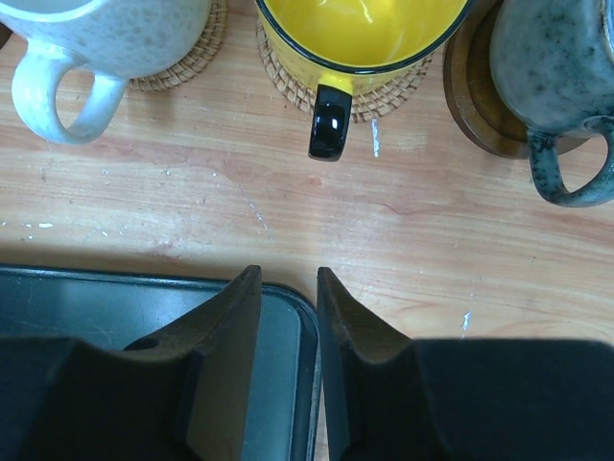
### So how far away from us is point (588, 110) in this picture in mm? Roughly is fine.
Roughly 161 mm.

### Between point (153, 41) and point (82, 200), which is further from where the shot was taken?
Point (82, 200).

### How much is the distance from point (588, 110) to point (82, 200) in mm? Roughly is fine.
Roughly 279 mm.

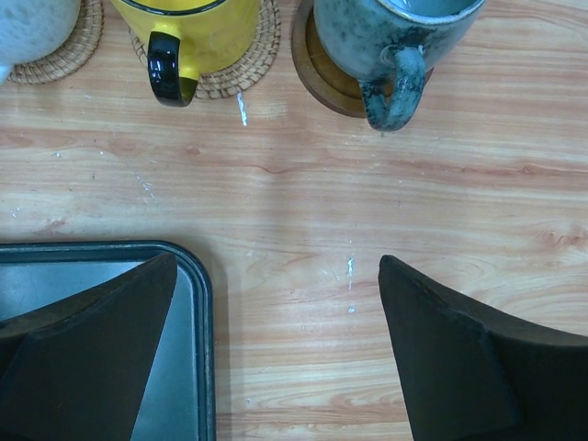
### So how far away from us is point (473, 213) in this picture in mm? Roughly is fine.
Roughly 280 mm.

### Between point (147, 304) and point (159, 134), which is further from where the shot was taken?
Point (159, 134).

### How much is the distance from point (482, 412) to point (147, 304) in mm? Roughly is fine.
Roughly 101 mm.

